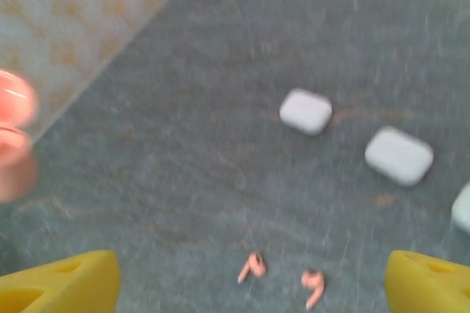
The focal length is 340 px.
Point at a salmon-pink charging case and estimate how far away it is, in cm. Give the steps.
Location: (3, 166)
Endpoints: (3, 70), (3, 202)
Size in pixels = 202 − 70 = 132 px
Physical size ≈ 5.1 cm
Distance from the camera = focal length × physical size ÷ size in pixels = 340 × 5.1 ÷ 132 = 13.1 cm
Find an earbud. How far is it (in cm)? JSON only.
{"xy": [313, 280], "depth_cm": 31.3}
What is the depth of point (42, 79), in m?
0.648
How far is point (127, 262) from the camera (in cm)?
40.5
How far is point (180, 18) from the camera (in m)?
0.629
